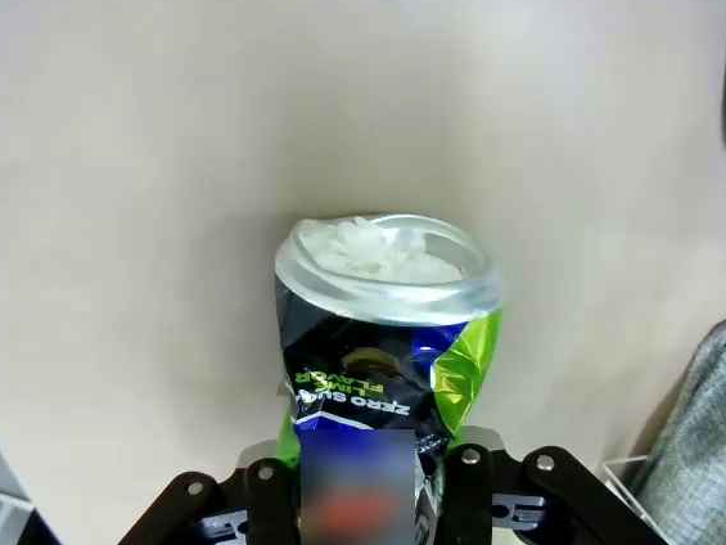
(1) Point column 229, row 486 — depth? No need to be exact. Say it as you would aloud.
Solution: Ten centimetres
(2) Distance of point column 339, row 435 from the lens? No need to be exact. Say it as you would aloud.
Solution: Ten centimetres
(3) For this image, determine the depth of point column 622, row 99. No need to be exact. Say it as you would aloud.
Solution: Twelve centimetres
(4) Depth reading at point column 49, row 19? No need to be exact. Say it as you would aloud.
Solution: Eleven centimetres
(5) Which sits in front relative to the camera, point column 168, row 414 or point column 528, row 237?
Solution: Point column 528, row 237
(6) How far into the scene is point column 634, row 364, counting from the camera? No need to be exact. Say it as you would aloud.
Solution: Seventeen centimetres
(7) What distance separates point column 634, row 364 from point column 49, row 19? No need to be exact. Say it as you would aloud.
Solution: Twenty-five centimetres
